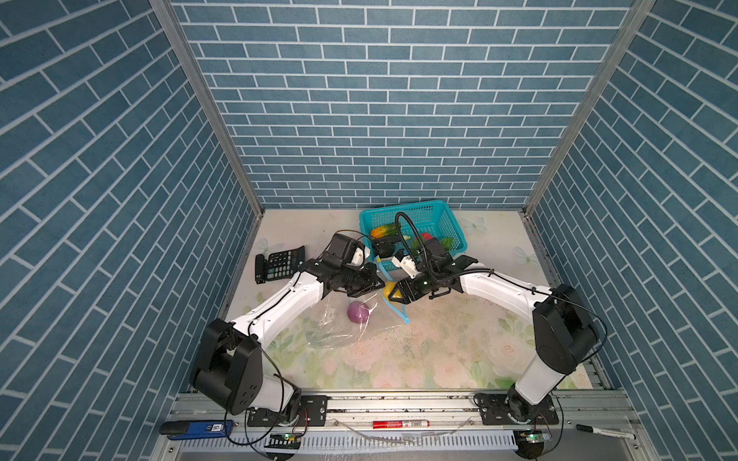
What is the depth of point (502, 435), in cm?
72.2
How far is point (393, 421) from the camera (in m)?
0.73
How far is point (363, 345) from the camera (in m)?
0.87
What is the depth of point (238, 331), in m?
0.44
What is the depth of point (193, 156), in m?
0.85
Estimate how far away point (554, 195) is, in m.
1.11
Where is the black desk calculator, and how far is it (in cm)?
(275, 260), 104.8 cm
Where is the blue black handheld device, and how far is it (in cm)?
(222, 429), 70.0 cm
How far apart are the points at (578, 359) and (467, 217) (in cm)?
79.9
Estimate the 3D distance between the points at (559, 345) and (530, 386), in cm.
21.8
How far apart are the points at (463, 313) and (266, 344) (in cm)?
66.1
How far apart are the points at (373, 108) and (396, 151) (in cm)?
18.4
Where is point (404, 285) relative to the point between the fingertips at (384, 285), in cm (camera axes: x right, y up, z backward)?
5.3, 0.9, 5.2
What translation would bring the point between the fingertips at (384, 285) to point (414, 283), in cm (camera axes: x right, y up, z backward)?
8.2, 1.2, 4.7
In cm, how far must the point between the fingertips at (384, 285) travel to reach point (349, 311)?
14.8
